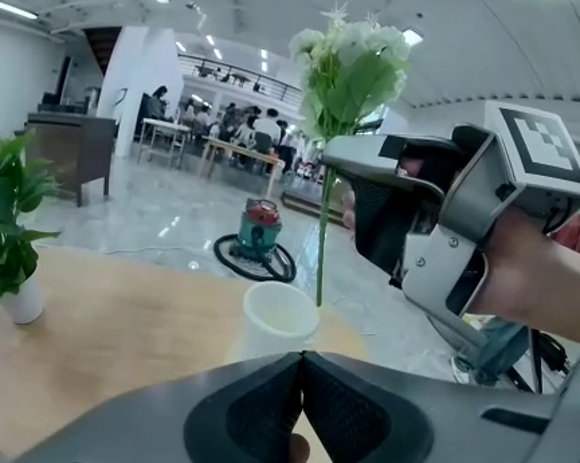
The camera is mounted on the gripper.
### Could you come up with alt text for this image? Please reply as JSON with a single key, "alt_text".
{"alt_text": "A gripper holding a stem of white flowers beside a white vase on a wooden table in a bright, open room"}

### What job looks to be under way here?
Putting flowers in a vase

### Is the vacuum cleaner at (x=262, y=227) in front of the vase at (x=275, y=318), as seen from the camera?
no

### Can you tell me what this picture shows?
A hand-operated gripper holds a stem of white flowers beside a white container on a wooden table, with a vacuum cleaner on the shiny floor and people gathered at the back of a large room.

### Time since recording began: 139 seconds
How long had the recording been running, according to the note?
The recording had been running for 139 seconds.

